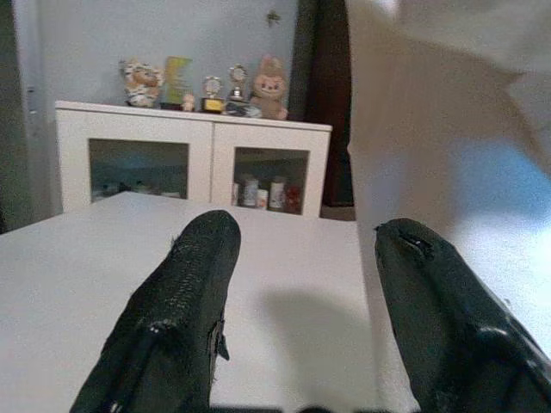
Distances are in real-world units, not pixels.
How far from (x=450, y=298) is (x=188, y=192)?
995 mm

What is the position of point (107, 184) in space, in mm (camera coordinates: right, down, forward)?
(-470, -55, 942)

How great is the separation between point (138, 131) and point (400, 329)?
37.89 inches

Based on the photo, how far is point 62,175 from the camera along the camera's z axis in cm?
89.6

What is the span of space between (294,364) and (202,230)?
248 mm

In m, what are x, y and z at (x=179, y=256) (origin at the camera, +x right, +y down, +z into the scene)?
(-0.021, 0.011, 0.073)

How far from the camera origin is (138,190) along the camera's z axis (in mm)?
972

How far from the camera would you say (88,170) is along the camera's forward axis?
913 millimetres

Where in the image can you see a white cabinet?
(189,164)

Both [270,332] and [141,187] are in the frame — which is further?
[141,187]

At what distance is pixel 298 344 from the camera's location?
1.059 ft

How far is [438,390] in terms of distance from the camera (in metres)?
0.067

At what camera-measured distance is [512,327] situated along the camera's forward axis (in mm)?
61

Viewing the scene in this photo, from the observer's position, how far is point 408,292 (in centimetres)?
7.9

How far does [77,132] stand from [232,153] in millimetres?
406

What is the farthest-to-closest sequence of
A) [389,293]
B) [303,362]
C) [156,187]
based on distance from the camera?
[156,187]
[303,362]
[389,293]

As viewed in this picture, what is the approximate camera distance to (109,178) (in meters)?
0.939

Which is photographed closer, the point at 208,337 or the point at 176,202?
the point at 208,337
